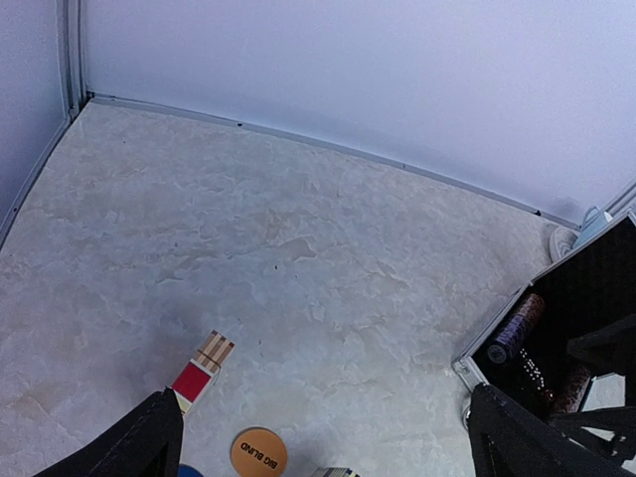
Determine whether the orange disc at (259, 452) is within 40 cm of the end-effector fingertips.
Yes
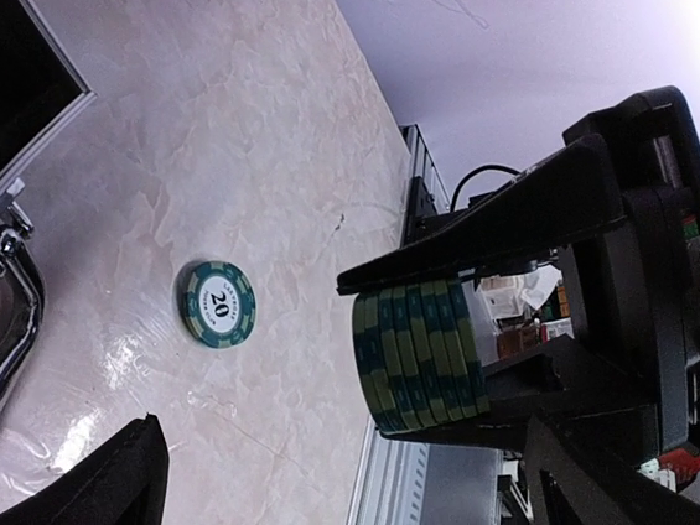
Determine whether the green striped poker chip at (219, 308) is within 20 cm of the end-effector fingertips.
Yes
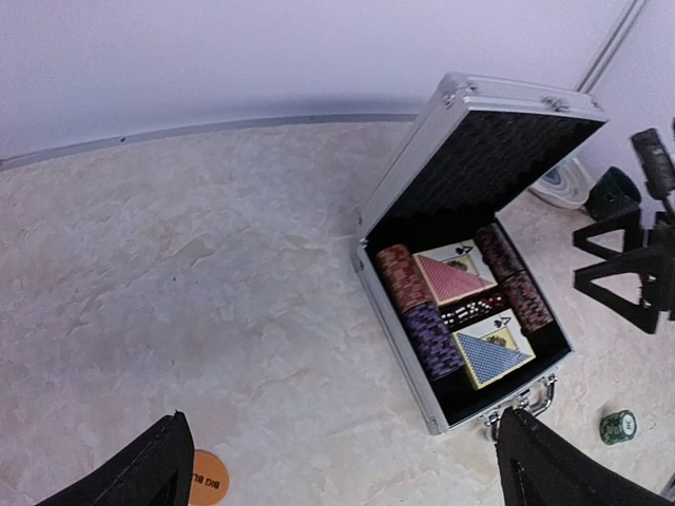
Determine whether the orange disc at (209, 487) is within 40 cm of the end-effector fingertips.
Yes
